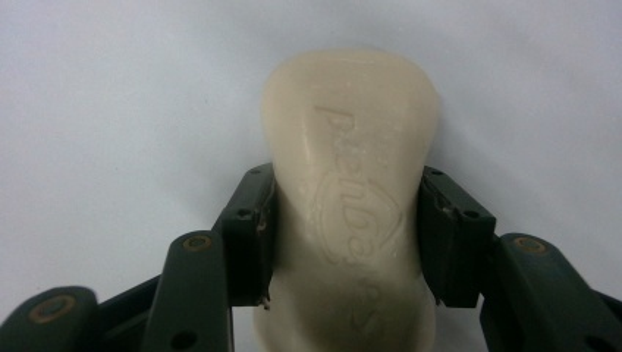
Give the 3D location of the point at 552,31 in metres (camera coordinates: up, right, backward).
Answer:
(0.052, 0.088, -0.115)

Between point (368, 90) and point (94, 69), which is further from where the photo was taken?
point (94, 69)

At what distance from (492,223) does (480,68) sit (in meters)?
0.072

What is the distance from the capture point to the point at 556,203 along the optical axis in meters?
0.113

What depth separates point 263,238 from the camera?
0.069m

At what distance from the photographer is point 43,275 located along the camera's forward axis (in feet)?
0.359

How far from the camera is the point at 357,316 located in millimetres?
68

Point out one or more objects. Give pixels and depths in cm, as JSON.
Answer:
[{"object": "cream soap bar", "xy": [351, 182], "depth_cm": 6.8}]

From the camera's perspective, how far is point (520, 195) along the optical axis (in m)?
0.113

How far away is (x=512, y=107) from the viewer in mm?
114

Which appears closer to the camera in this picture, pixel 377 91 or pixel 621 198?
pixel 377 91

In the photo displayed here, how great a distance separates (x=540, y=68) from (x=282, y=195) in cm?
10.7

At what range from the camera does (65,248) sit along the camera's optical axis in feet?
0.360

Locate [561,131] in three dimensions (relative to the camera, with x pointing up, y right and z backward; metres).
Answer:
(0.016, 0.090, -0.114)

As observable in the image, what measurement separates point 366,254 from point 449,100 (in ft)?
0.243

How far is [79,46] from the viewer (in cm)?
11.2
